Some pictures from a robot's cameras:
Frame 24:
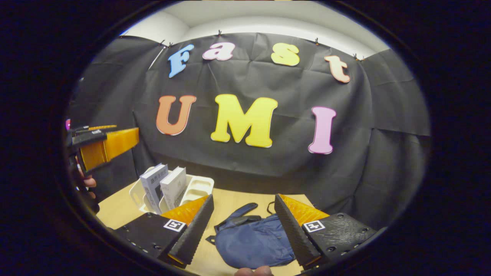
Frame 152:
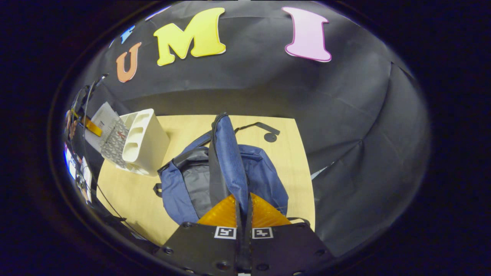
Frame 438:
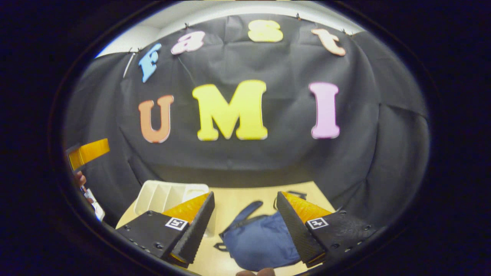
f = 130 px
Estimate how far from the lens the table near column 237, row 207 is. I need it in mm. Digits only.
608
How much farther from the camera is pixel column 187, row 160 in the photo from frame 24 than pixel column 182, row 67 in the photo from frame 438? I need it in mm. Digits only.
275
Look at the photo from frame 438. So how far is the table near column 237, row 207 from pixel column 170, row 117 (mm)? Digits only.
668
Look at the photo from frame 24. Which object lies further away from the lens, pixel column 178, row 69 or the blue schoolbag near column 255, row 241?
pixel column 178, row 69
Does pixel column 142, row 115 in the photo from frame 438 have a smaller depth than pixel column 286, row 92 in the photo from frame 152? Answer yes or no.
no
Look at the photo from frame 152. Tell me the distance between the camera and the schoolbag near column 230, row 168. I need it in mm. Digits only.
134
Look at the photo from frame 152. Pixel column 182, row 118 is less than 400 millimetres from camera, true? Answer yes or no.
no
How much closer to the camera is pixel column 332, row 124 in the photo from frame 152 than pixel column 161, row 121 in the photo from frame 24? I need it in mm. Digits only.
207
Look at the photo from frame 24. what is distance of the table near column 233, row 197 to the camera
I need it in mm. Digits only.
736
